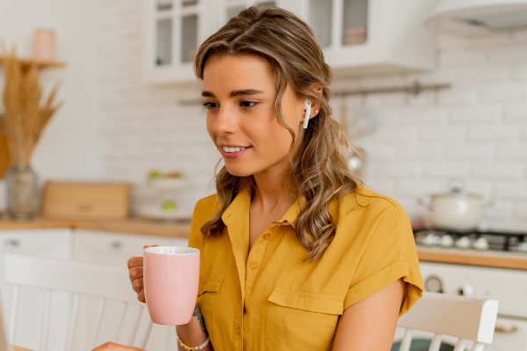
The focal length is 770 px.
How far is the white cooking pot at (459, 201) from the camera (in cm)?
263.1
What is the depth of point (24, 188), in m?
3.682
